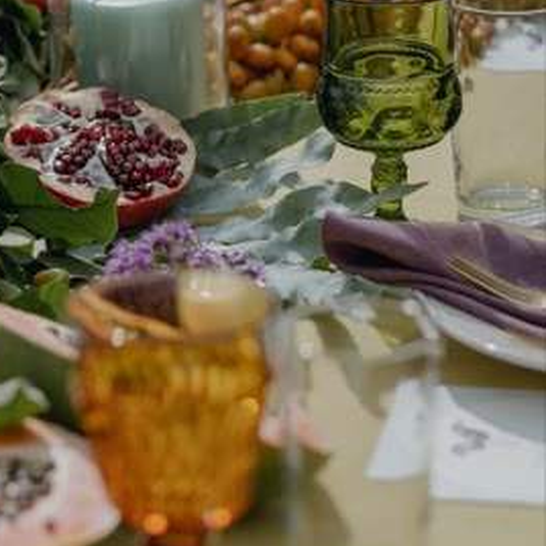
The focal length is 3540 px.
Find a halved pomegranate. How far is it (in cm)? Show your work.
Location: (102, 149)
Edges: (11, 121), (192, 176)
Size in pixels = √((192 − 11)² + (176 − 121)²) = 189 px
Actual size ≈ 10.0 cm
Distance from the camera = focal length × actual size / size in pixels = 3540 × 10.0 / 189 = 187.3 cm
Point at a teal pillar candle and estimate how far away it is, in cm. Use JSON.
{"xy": [143, 37], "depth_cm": 193.9}
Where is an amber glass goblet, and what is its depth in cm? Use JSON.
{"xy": [178, 422], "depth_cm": 147.3}
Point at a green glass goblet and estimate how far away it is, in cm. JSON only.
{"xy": [388, 66], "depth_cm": 187.5}
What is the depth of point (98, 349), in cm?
148.0
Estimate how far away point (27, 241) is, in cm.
177.5
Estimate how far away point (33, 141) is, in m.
1.874
